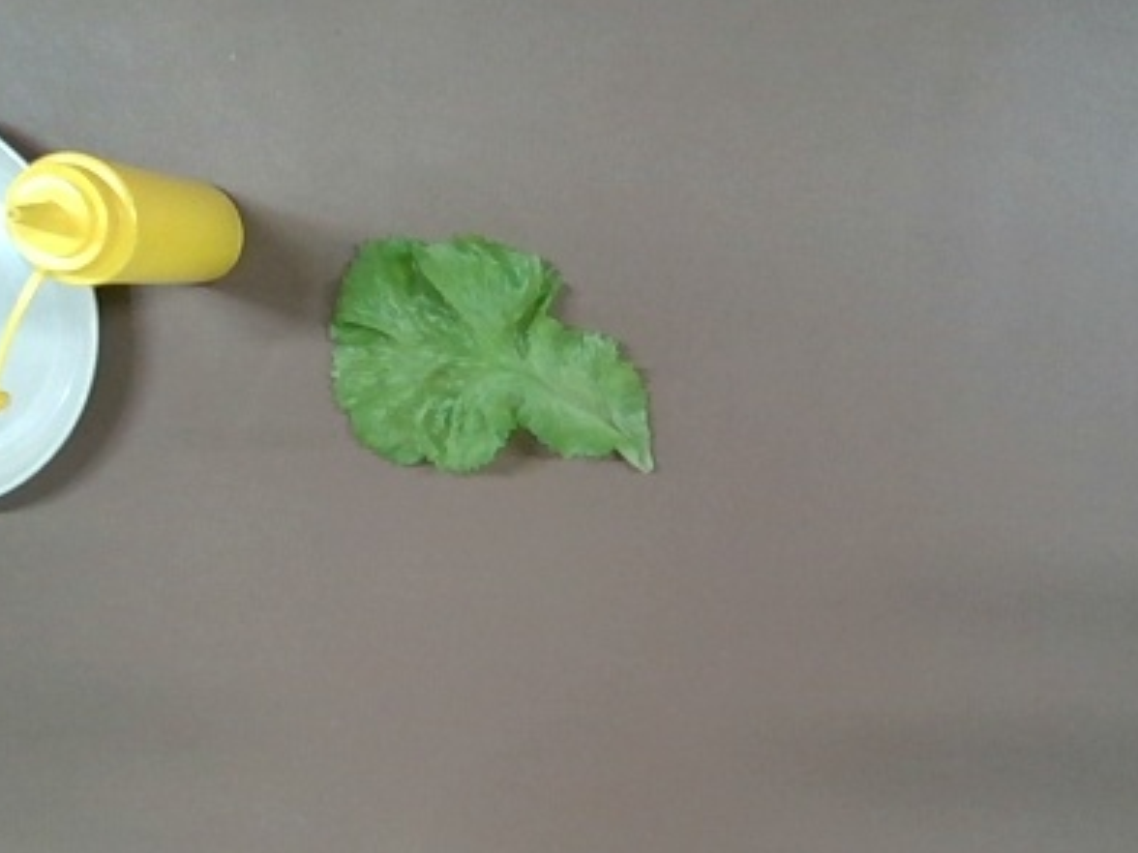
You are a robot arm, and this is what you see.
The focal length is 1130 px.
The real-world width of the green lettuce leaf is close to 14.1 centimeters.
